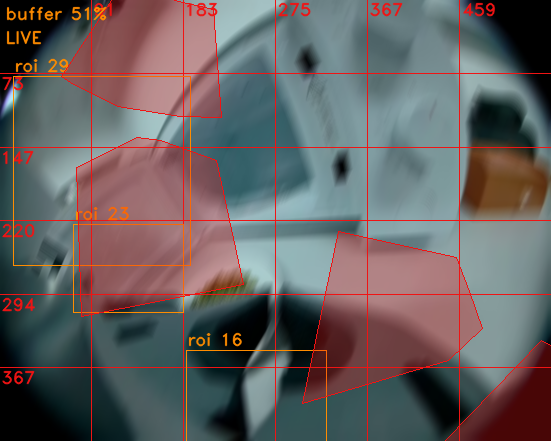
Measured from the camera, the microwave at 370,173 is 3.2 inches away.
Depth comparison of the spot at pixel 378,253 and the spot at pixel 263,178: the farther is the spot at pixel 263,178.
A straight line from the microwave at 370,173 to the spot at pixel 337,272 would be 3.8 inches long.
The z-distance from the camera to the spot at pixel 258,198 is 10.3 inches.
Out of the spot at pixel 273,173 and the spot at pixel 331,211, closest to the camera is the spot at pixel 331,211.
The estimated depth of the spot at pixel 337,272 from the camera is 4.7 inches.
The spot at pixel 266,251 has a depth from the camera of 7.4 inches.
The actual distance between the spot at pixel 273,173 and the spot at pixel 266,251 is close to 12.3 inches.
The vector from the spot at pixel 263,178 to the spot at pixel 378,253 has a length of 16.0 inches.
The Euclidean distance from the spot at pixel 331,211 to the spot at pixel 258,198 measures 6.2 inches.
